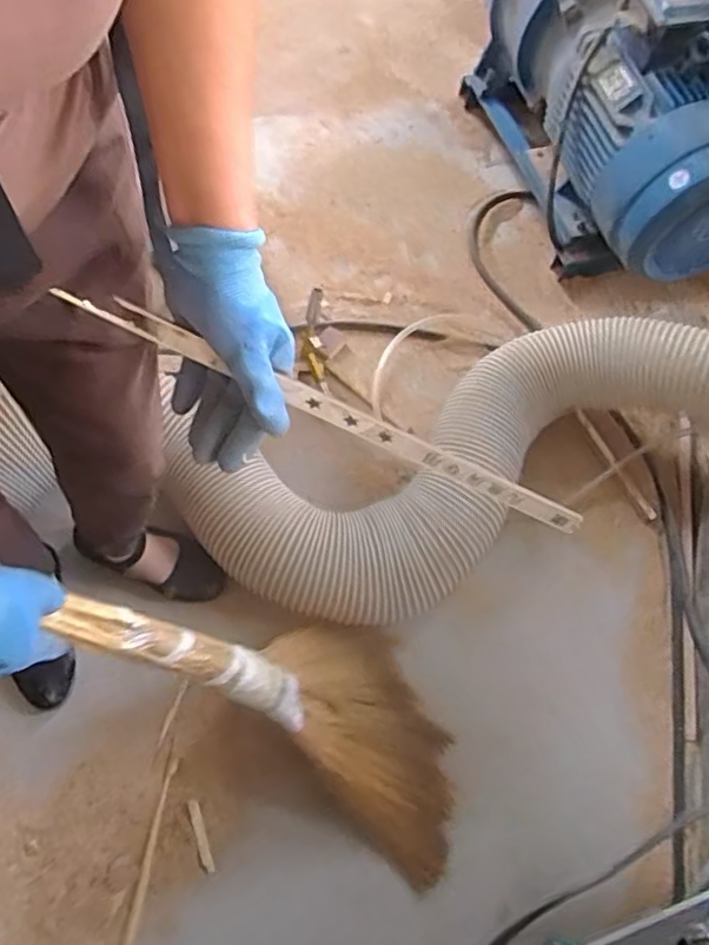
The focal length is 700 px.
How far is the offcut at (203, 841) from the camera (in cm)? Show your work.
Edges: (191, 799), (209, 873)
Real size ≈ 11.0 cm
Size in pixels = √((209 − 191)² + (873 − 799)²) = 76 px
Distance from the camera = focal length × real size / size in pixels = 700 × 11.0 / 76 = 101.3 cm
